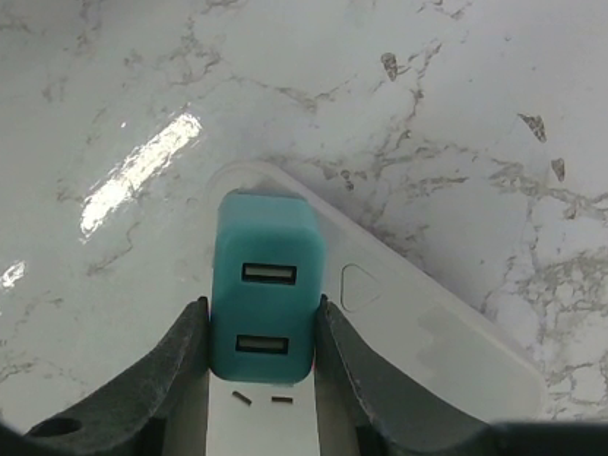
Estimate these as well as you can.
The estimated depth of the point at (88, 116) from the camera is 216 mm.
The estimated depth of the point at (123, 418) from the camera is 76 mm.
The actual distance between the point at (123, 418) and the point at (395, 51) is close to 186 mm.
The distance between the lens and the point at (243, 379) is 137 mm.
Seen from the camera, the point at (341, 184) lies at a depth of 227 mm.
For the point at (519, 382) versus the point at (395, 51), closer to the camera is the point at (519, 382).
